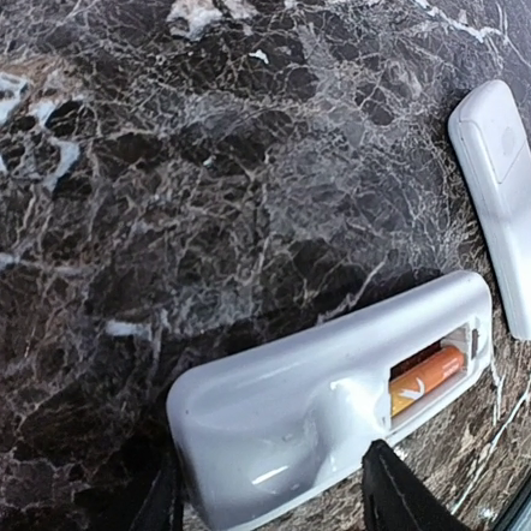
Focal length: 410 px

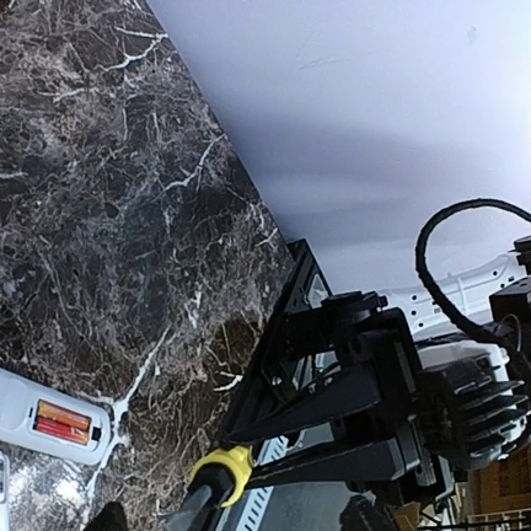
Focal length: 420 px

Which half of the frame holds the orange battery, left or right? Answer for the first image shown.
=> right
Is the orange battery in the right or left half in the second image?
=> left
